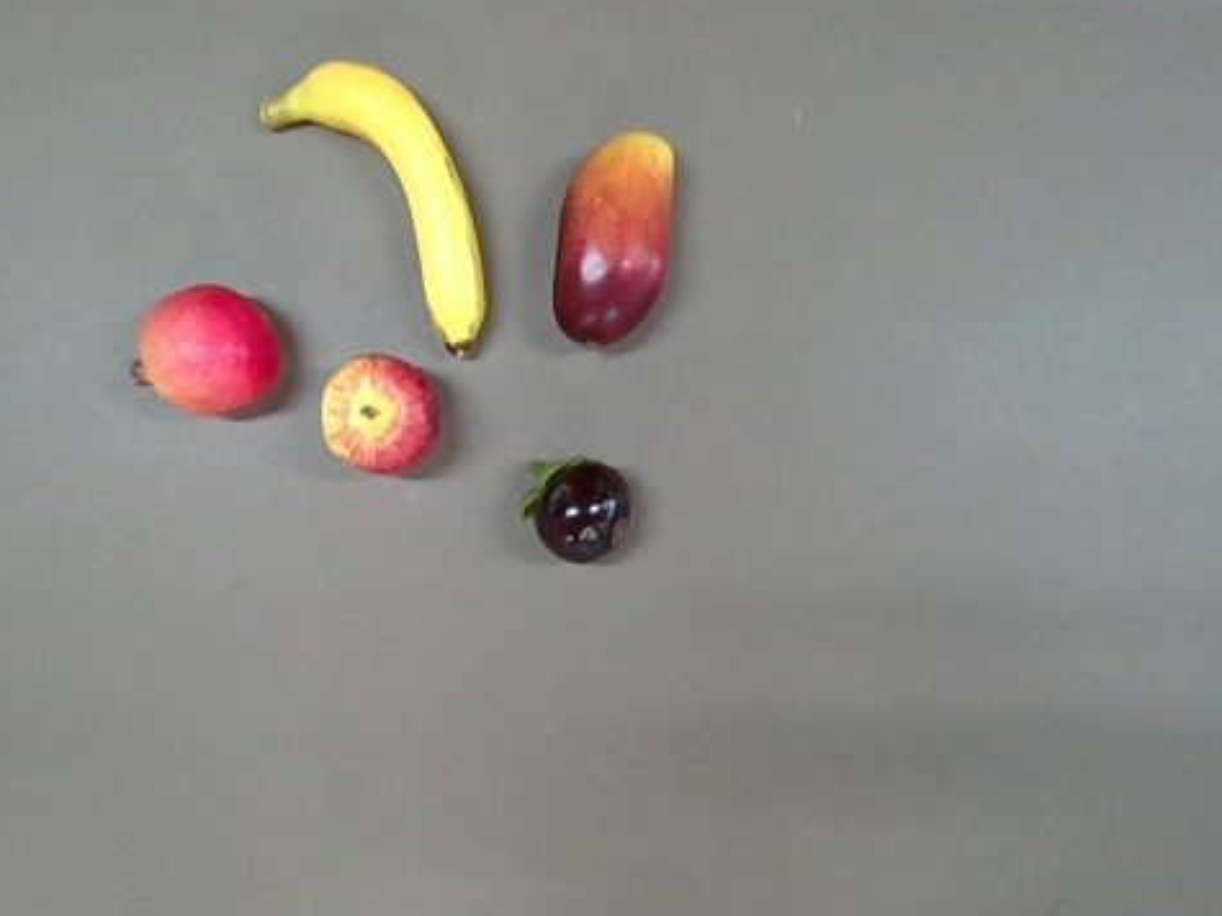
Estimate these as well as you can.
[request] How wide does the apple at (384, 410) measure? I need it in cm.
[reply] I'd say 6.8 cm.
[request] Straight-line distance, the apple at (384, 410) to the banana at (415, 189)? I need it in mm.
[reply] Roughly 131 mm.
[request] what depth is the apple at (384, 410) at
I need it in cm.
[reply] 57.1 cm.
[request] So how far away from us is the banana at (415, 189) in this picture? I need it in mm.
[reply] 576 mm or so.
